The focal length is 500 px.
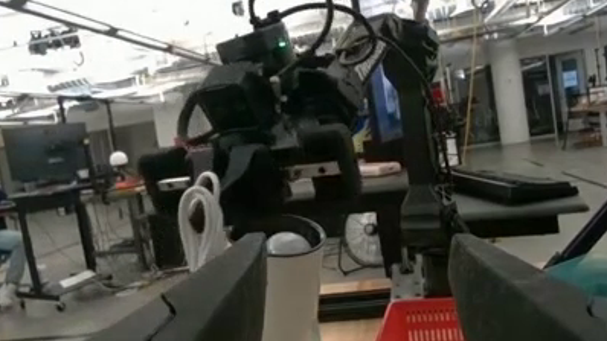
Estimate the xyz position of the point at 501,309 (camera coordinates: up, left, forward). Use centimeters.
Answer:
(-2.3, -3.3, 8.2)

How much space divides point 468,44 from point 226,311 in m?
4.67

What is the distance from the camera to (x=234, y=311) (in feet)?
0.25

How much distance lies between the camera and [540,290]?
0.08 m

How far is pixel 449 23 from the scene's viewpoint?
171.51 inches

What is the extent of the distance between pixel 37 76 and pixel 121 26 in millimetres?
920

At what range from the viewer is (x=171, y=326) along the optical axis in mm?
66

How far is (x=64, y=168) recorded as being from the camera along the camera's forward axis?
3.63 m

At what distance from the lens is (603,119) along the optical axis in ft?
13.85

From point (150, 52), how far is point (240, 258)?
4.85 metres

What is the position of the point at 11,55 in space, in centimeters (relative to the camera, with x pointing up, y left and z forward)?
(103.0, 260.6, 446.0)

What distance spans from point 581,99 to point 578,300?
4873 millimetres

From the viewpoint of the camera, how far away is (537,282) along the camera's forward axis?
79mm

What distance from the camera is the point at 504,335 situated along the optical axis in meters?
0.08

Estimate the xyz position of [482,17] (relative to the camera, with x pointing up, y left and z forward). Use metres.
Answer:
(1.343, -1.570, 4.291)

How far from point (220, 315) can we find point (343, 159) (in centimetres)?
30.5

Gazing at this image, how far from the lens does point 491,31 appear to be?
4.33m

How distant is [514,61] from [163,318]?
15.588 feet
